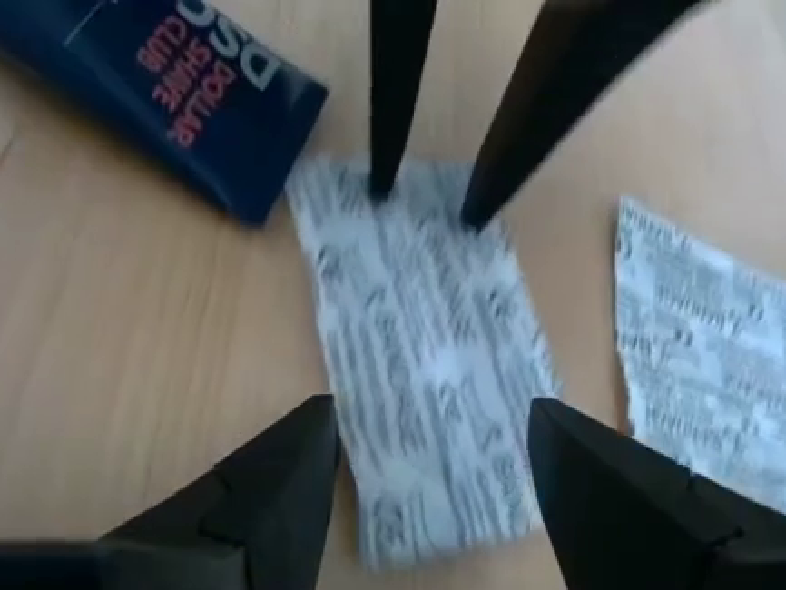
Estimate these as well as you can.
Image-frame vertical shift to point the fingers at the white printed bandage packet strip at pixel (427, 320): up
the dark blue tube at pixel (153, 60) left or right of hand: left
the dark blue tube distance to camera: 112 millimeters
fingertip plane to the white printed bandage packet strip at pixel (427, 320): 26 millimeters
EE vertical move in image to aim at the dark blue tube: up
